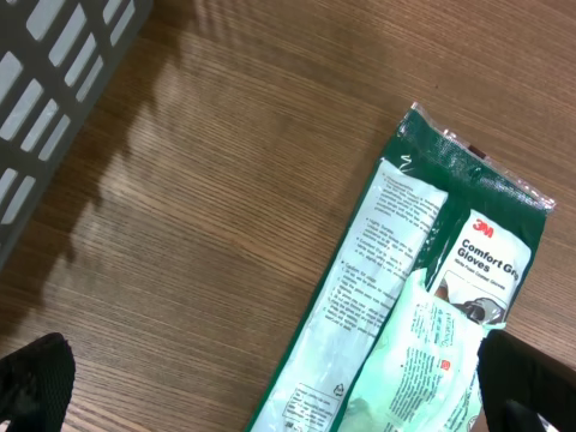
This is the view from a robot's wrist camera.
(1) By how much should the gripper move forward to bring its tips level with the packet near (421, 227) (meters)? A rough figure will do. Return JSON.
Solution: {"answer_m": 0.16}
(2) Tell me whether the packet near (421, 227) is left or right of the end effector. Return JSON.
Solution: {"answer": "right"}
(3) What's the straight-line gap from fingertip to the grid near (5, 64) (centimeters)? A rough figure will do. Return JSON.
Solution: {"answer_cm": 13}
